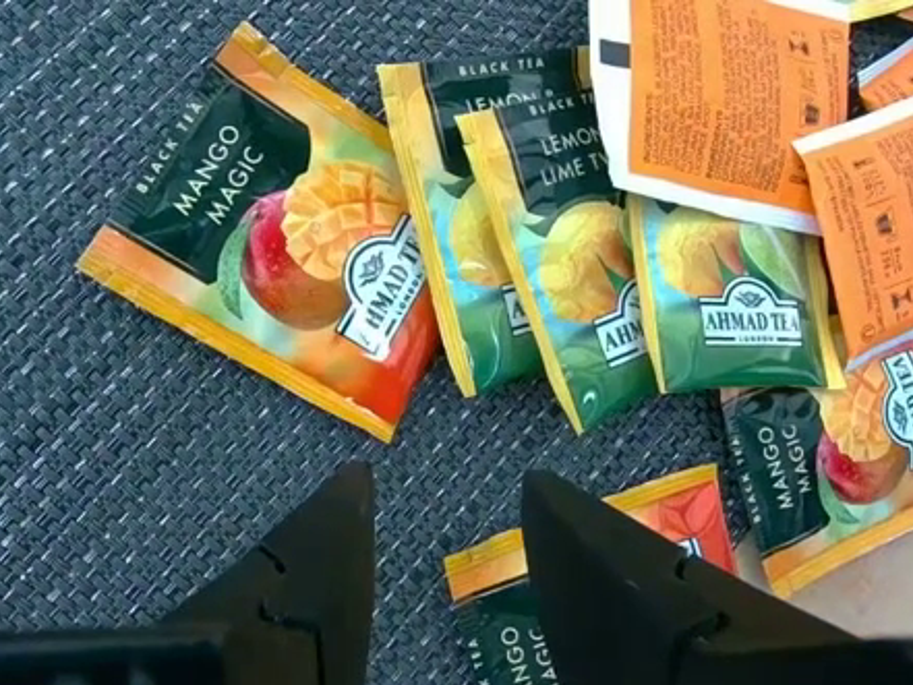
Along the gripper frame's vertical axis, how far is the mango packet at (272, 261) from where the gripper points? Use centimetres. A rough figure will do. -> Up: 3 centimetres.
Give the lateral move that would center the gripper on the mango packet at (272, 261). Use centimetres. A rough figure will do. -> Left: 4 centimetres.
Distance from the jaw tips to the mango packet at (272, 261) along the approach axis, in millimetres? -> Roughly 49 millimetres.
